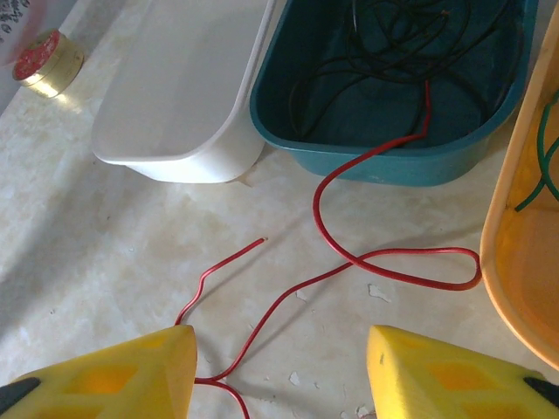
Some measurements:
gripper-frame in-plane TCP move to the teal tray near 384,161 (millimeters) ... 59 to the right; 14 up
distance from camera to the teal tray near 384,161 (millimeters) ... 194
